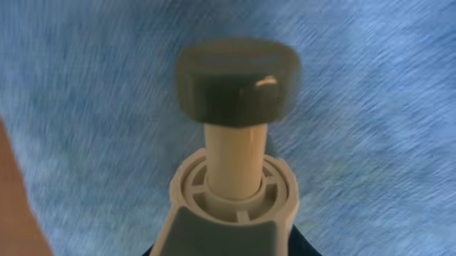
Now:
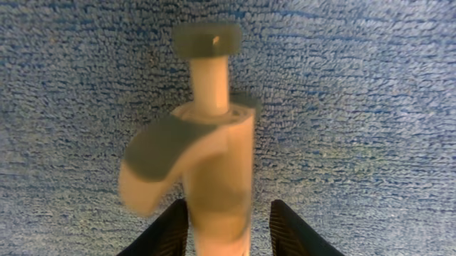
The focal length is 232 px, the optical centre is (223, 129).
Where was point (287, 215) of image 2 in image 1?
on the gripper
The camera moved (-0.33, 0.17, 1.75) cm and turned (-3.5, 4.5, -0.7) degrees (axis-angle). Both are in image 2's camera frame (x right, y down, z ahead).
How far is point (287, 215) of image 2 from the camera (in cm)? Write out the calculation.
Same point in image 1: it moves with the camera, so can't triangulate
Estimated depth: about 8.2 cm
